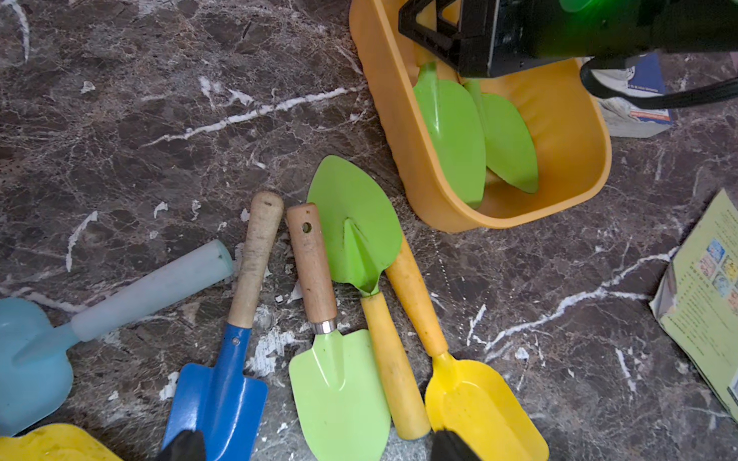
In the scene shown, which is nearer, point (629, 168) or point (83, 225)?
point (83, 225)

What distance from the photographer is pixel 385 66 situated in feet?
0.888

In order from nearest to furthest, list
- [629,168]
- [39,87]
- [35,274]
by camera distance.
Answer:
[35,274]
[39,87]
[629,168]

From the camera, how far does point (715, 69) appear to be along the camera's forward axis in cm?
50.8

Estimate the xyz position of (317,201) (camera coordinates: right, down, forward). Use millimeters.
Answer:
(-43, -21, 268)

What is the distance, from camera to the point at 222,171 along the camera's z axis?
254 mm

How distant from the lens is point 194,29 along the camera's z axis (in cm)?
27.1

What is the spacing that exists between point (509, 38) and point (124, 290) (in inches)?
10.32

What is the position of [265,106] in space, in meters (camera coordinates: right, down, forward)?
(-0.088, -0.096, 0.279)

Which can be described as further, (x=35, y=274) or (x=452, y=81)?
(x=452, y=81)

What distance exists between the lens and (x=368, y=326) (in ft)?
0.815

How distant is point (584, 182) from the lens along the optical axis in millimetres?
301

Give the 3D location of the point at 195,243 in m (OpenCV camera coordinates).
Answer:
(-0.129, 0.009, 0.234)

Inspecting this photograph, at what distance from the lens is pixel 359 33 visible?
29.5 cm

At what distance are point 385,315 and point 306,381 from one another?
2.83 inches

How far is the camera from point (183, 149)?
9.67 inches

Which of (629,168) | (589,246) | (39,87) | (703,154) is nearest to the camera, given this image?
(39,87)

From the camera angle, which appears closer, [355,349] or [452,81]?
[355,349]

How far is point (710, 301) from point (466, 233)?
0.920 feet

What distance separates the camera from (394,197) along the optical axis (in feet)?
1.000

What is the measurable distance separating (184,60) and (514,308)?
1.127ft

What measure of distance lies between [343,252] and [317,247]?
0.96 inches

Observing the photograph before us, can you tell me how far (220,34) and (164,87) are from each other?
0.065 meters
